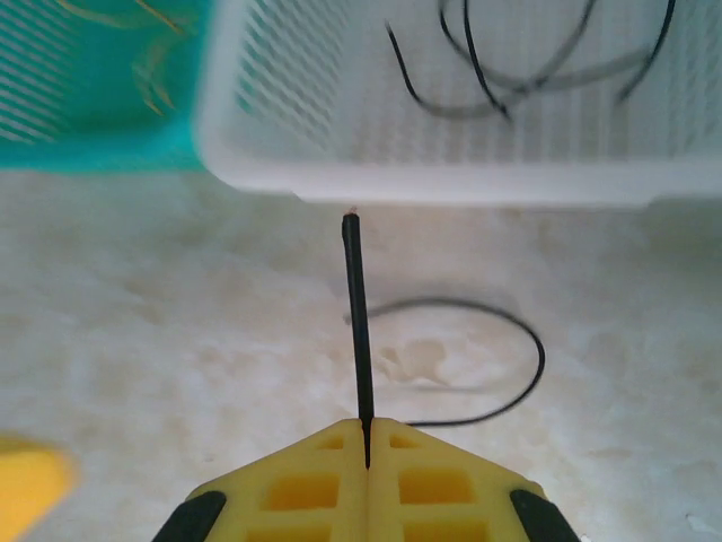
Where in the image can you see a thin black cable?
[359, 329]

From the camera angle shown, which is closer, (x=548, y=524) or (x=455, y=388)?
(x=548, y=524)

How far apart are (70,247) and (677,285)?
1.462 feet

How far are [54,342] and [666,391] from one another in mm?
434

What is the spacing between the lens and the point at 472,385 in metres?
0.260

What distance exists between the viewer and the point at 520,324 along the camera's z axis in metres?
0.259

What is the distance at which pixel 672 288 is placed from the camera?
0.239 m

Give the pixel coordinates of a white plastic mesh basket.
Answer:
(451, 180)

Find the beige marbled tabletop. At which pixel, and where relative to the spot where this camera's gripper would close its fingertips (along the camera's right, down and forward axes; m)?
(169,329), offset (-0.144, 0.005, 0.237)

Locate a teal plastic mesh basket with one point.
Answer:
(79,157)

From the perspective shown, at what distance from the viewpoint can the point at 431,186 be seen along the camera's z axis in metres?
0.181

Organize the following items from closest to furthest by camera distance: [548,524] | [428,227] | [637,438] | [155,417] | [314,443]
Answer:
[548,524] < [314,443] < [637,438] < [428,227] < [155,417]

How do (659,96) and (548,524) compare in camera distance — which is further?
(659,96)

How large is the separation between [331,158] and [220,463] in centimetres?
21.9

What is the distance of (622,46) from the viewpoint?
264 mm

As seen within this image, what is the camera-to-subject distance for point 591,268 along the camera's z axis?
0.831ft

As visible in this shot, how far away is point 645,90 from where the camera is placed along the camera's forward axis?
0.829 ft

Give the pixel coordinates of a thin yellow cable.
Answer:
(147, 69)

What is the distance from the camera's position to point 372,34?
319mm

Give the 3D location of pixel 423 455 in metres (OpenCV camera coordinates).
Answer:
(0.010, 0.030, 0.074)

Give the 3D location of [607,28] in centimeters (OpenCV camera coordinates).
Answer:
(15.1, -15.1, 26.9)

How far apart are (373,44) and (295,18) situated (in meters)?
0.067
